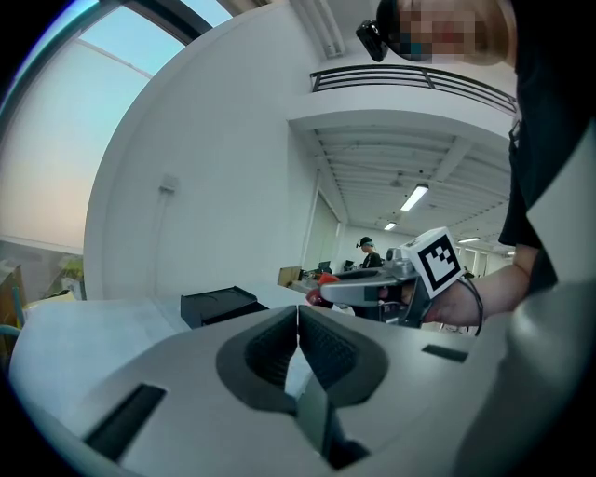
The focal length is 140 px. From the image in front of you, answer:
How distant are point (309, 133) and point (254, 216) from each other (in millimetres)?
1351

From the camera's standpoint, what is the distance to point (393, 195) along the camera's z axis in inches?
106.08

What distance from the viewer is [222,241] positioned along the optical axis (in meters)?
0.929

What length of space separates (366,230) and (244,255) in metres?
4.809

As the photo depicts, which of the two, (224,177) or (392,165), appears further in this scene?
(392,165)

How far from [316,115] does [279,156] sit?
1.994 ft

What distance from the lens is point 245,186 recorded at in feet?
3.356

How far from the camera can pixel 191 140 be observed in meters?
0.580

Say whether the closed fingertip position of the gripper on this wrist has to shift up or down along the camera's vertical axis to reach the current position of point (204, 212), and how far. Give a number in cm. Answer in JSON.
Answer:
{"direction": "up", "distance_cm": 21.2}

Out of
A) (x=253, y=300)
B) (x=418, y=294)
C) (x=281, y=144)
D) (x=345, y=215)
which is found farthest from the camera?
(x=345, y=215)

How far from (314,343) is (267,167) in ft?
4.442

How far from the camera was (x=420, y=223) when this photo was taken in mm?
3418

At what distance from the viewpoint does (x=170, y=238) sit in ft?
2.005

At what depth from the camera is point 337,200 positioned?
3.536m

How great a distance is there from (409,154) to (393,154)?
22.8cm

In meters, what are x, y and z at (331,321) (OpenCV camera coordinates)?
(0.022, 0.054, 0.082)

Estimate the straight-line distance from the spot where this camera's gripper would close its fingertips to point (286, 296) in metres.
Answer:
0.760

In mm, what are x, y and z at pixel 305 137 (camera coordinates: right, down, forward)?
(105, -1302, 1583)

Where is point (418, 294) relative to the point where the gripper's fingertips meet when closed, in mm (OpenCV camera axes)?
(136, 14, 21)

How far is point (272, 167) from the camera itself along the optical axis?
1250 mm

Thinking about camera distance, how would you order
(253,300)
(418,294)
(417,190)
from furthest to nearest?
(417,190), (253,300), (418,294)

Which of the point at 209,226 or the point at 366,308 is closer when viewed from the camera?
the point at 366,308

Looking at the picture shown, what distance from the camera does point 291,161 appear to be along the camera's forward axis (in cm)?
150.2

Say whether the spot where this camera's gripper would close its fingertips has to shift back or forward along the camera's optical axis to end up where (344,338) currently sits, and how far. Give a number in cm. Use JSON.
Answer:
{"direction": "back", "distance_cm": 4.7}

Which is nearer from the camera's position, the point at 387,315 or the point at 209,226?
the point at 387,315

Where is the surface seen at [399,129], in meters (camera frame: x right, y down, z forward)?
(1.225, -1.314, 1.207)

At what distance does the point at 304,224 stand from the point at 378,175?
1653 mm
